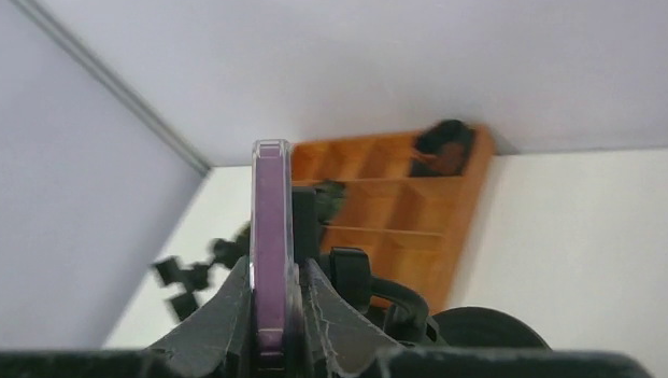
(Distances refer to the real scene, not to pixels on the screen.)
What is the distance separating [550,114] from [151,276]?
0.759m

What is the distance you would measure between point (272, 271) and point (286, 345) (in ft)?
0.059

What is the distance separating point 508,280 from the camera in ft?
1.749

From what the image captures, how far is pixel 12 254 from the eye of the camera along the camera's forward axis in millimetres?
774

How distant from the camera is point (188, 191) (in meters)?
1.062

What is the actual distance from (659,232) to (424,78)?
30.1 cm

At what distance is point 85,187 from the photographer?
0.877 metres

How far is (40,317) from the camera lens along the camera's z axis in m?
0.809

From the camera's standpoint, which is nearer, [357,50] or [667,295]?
[667,295]

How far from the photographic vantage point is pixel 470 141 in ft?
2.001

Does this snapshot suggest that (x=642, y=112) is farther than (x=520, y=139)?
No

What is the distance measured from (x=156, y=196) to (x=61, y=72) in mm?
310

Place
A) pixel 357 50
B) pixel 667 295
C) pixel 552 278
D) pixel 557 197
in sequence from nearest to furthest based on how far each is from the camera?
1. pixel 667 295
2. pixel 552 278
3. pixel 557 197
4. pixel 357 50

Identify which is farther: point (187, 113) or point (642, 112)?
point (187, 113)

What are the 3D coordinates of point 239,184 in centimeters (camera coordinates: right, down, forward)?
(-19.6, -0.9, 94.5)

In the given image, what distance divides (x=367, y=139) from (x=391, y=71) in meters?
0.147

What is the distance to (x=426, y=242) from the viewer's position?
590 mm

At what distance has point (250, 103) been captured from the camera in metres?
0.811

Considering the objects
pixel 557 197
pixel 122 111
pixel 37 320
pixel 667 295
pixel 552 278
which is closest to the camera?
pixel 667 295

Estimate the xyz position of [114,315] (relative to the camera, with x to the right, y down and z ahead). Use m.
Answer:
(-0.461, 0.264, 0.920)

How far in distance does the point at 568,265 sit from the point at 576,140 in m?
0.170

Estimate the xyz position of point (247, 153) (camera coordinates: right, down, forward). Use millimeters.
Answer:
(-180, -73, 958)

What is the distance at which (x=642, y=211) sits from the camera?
0.508 metres
